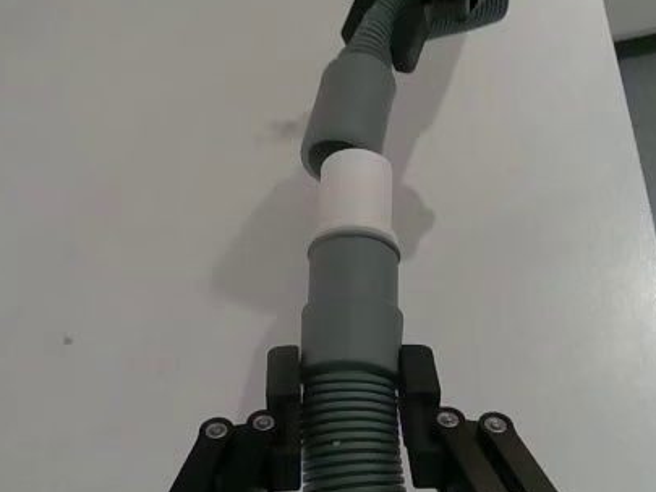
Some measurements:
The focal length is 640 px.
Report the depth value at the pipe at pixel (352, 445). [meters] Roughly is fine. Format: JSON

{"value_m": 0.15}

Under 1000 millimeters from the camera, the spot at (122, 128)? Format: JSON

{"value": true}

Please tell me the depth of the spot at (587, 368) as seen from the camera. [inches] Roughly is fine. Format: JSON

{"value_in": 11}

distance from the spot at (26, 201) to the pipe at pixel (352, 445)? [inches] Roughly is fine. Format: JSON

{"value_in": 13}

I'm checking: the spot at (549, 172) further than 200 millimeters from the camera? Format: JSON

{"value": true}

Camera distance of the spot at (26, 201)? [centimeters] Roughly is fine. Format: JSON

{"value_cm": 40}

